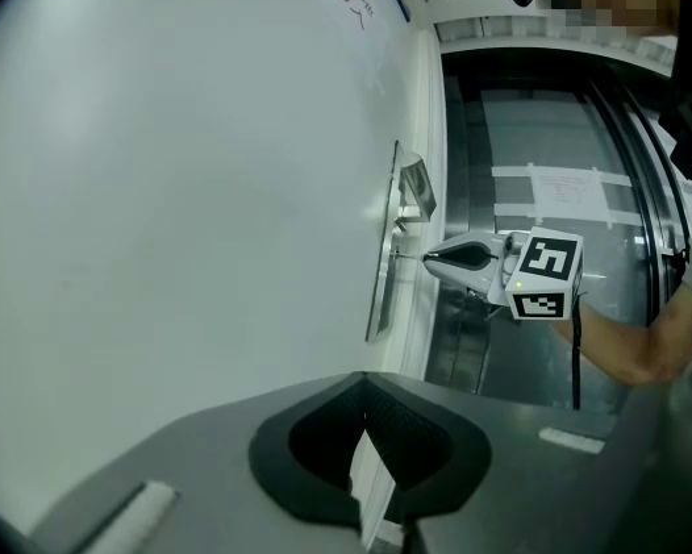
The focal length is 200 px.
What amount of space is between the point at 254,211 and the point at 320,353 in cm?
14.1

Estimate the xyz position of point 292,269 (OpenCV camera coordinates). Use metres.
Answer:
(-0.043, -0.006, 0.157)

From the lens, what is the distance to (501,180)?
1.960ft

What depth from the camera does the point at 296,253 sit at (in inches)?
6.25

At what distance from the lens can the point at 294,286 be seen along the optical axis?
160mm

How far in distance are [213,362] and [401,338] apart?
0.284 meters

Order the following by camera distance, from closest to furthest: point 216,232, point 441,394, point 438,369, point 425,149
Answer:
point 441,394 < point 216,232 < point 425,149 < point 438,369

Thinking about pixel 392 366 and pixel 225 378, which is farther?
pixel 392 366

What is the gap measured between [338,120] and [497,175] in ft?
2.588

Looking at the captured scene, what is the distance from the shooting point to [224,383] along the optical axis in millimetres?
113

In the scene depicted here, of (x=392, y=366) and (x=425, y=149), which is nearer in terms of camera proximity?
(x=392, y=366)

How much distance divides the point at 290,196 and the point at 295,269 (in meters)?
0.057

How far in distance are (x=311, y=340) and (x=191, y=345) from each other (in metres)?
0.101

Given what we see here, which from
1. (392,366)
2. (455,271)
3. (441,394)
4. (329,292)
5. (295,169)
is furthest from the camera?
(392,366)

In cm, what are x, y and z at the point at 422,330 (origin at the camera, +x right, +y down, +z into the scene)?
(14.7, 10.5, 35.5)

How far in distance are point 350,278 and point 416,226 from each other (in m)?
0.198

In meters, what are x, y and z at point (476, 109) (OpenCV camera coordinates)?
(0.639, -0.857, 0.690)

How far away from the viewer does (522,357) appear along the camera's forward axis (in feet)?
1.556

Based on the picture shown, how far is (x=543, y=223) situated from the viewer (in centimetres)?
49.5

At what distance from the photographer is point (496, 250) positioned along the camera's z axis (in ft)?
0.690

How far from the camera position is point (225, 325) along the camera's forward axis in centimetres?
11.5

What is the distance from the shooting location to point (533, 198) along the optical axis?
525 mm
